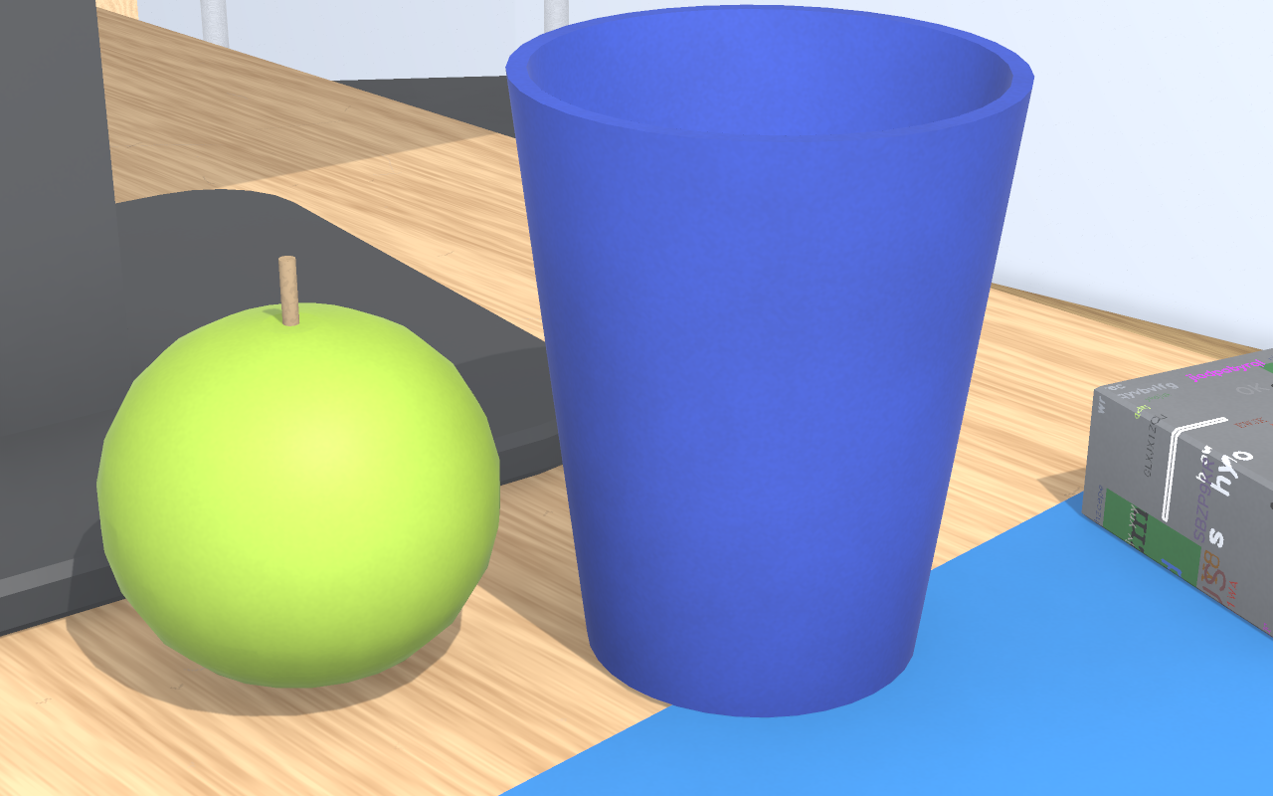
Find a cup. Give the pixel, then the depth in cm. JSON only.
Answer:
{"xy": [761, 328], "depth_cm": 28.6}

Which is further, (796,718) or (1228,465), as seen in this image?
(1228,465)

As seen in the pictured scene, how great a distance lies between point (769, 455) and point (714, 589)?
25mm

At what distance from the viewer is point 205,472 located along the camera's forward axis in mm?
298

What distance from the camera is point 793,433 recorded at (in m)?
0.294

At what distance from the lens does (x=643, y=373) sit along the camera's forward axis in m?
0.295

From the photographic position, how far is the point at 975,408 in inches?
16.82

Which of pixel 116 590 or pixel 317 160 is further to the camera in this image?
pixel 317 160

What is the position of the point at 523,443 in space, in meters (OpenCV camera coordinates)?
(-0.021, 0.008, 0.391)

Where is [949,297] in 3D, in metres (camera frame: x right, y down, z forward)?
(0.043, -0.014, 0.295)

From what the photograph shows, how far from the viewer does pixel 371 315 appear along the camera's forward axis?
325 millimetres

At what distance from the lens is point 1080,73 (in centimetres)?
294.2

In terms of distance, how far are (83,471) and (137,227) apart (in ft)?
0.433

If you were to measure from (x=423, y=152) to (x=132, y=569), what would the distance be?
291 mm

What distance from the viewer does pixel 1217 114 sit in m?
2.838

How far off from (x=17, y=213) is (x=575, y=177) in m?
0.135

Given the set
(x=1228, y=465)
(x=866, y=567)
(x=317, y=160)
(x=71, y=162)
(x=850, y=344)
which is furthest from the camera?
(x=317, y=160)

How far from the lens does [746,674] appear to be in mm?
316
